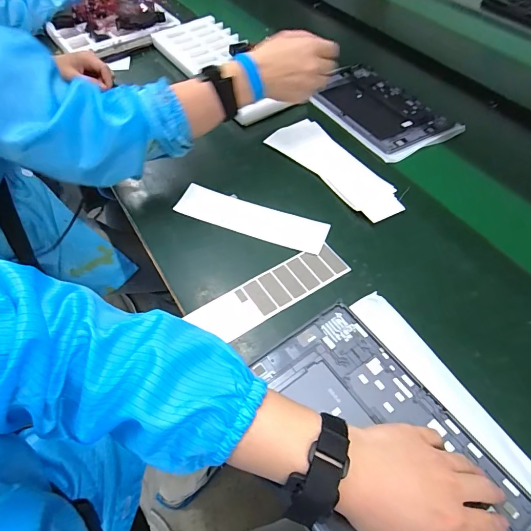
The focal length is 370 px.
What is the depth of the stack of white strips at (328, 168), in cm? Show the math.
Opposite edges: (282, 127), (398, 213)
Physical span ~ 22.7 cm
Span in the image = sqrt((398 - 282)**2 + (213 - 127)**2) = 144 px
Distance = focal length * physical span / span in the image = 370 * 22.7 / 144 = 58.3 cm
